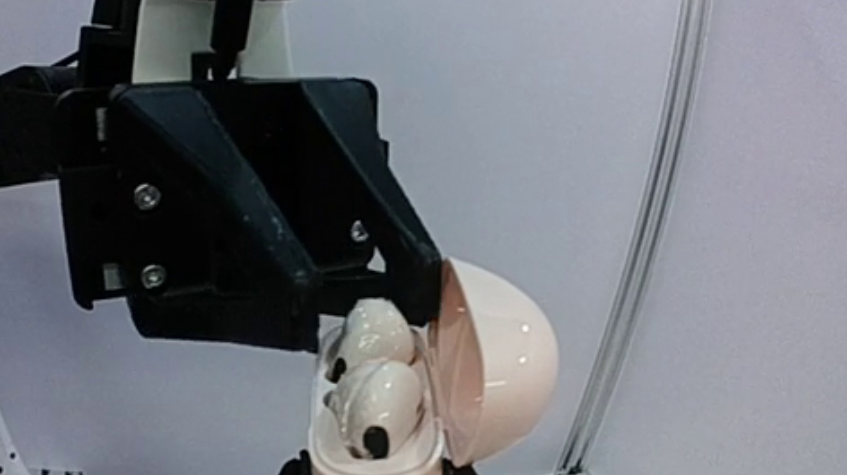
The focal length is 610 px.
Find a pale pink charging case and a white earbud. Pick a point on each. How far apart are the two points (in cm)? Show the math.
Pale pink charging case: pixel (487, 354), depth: about 8.0 cm
White earbud: pixel (375, 402), depth: about 8.2 cm
Gap across the image: about 1.7 cm
Depth gap = 8.2 - 8.0 = 0.2 cm
Total distance = sqrt(gap across the image^2 + depth gap^2) = sqrt(1.7^2 + 0.2^2) = 1.7 cm
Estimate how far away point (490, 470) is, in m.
0.830
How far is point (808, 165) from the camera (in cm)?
58.5
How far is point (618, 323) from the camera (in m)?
0.829
